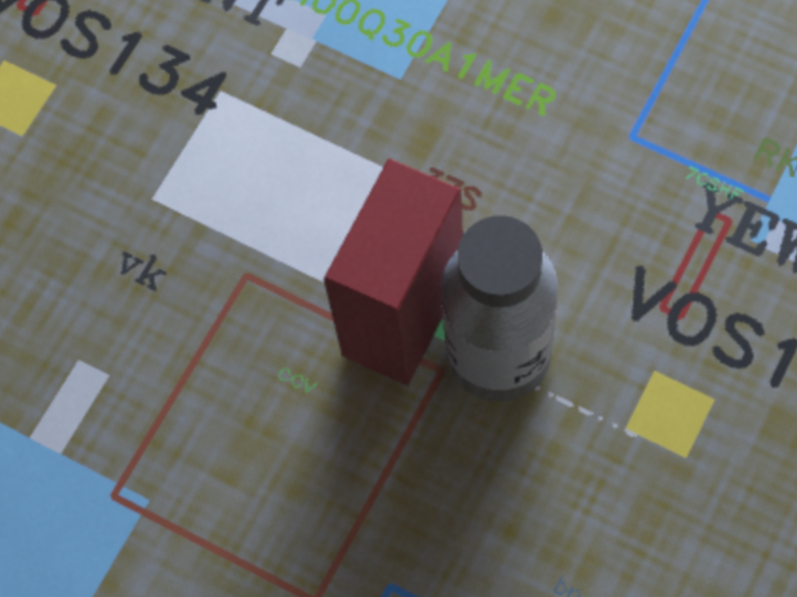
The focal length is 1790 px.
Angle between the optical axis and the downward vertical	21°
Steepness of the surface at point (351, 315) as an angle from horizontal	90°
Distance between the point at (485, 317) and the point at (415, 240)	3.8 centimetres
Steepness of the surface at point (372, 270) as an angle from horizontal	0°
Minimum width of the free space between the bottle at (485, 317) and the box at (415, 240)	0.5 centimetres
